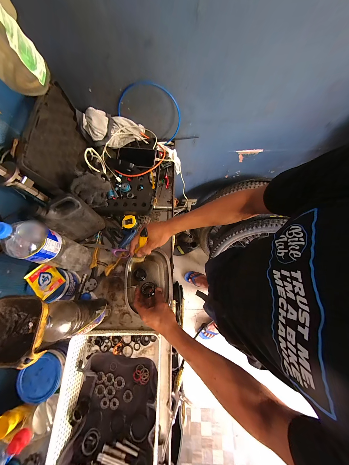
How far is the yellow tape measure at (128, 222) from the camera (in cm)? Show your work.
Edge pixels: (121, 222), (136, 222)
Physical size ≈ 5.8 cm
Size in pixels = 136 - 121 = 15 px
Focal length ≈ 160 px
Depth = focal length × physical size / size in pixels = 160 × 5.8 / 15 = 61.9 cm
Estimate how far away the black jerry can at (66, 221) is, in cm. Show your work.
Edge pixels: (50, 201), (92, 236)
Physical size ≈ 18.4 cm
Size in pixels = √((92 - 50)² + (236 - 201)²) = 55 px
Depth = focal length × physical size / size in pixels = 160 × 18.4 / 55 = 53.5 cm
